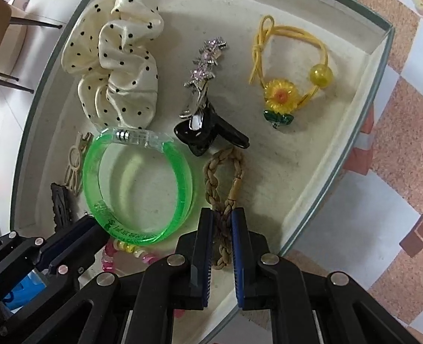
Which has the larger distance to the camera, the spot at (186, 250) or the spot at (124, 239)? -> It's the spot at (124, 239).
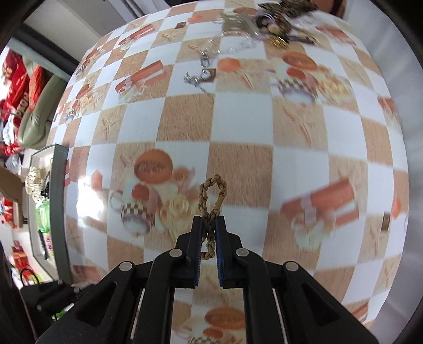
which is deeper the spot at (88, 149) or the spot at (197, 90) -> Farther: the spot at (88, 149)
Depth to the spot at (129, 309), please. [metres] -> Somewhere near 0.048 m.
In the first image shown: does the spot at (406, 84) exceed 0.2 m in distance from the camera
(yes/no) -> No
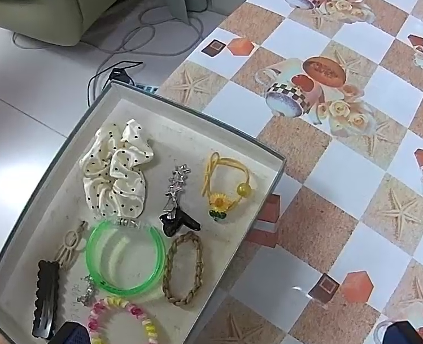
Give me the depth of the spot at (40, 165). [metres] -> Around 1.054 m.
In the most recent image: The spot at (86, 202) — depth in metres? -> Roughly 0.351 m.
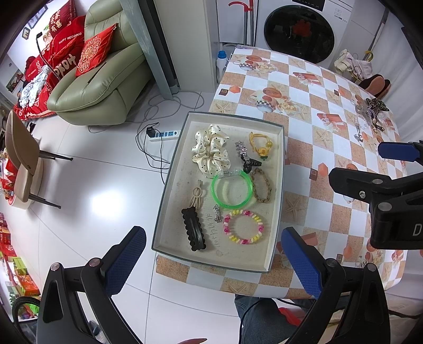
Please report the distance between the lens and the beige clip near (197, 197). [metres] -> 0.303 m or so.
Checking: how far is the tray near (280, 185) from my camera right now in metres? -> 0.285 m, roughly.
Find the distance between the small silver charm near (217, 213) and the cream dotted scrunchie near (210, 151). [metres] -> The distance is about 0.116 m.
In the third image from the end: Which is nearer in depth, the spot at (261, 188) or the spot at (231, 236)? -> the spot at (231, 236)
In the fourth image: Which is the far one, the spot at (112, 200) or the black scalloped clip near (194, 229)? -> I think the spot at (112, 200).
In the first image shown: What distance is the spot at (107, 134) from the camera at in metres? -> It's 0.133 m away.
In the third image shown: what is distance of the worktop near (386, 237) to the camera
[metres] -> Looks like 0.305 m.
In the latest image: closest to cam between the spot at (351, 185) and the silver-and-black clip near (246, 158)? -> The nearer one is the spot at (351, 185).
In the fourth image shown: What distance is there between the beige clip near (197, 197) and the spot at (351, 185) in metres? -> I'd say 0.256 m.
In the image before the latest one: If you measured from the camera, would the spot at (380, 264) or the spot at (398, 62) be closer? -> Pretty sure it's the spot at (380, 264).
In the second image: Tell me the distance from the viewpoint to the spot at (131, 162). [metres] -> The camera is 0.189 m from the spot at (131, 162).
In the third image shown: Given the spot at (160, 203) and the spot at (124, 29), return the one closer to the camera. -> the spot at (160, 203)
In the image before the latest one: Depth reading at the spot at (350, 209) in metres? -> 0.320 m.
